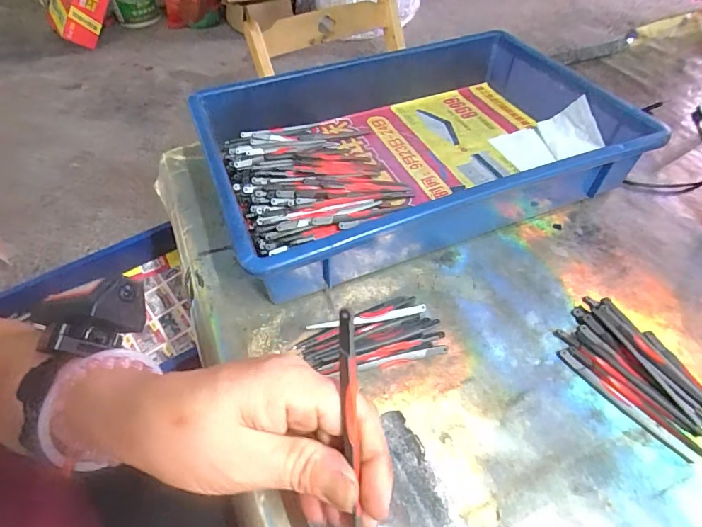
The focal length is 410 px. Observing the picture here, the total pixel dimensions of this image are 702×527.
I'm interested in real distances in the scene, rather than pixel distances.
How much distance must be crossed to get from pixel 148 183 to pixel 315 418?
141.3 centimetres

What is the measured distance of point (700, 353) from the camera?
1.075ft

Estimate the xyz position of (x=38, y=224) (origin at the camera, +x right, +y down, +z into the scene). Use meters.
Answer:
(-0.936, -0.118, 1.231)

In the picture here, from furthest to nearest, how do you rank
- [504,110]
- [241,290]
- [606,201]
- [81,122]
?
1. [81,122]
2. [504,110]
3. [606,201]
4. [241,290]

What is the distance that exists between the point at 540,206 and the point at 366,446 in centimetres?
35.3

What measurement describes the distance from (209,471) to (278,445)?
0.097ft

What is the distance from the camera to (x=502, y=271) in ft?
1.28

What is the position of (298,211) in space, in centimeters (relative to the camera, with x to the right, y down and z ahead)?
(-4.8, -4.8, 37.6)

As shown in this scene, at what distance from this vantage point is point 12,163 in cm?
154.0

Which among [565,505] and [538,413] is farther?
[538,413]

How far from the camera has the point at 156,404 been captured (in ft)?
0.59

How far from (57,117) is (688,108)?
79.83 inches

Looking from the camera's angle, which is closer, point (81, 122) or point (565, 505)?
point (565, 505)

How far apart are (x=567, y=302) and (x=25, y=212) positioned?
5.110 ft

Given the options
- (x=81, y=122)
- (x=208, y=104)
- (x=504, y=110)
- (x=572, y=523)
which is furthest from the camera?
(x=81, y=122)

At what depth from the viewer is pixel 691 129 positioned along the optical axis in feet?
1.73

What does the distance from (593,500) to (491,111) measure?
0.46m

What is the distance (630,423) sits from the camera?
295mm

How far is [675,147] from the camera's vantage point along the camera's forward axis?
50.1 cm

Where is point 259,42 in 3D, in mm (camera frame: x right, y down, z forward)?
(-185, -444, 829)

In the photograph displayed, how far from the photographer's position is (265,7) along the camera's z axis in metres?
2.10

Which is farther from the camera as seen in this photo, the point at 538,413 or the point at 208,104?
the point at 208,104

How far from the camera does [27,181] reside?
1.44m
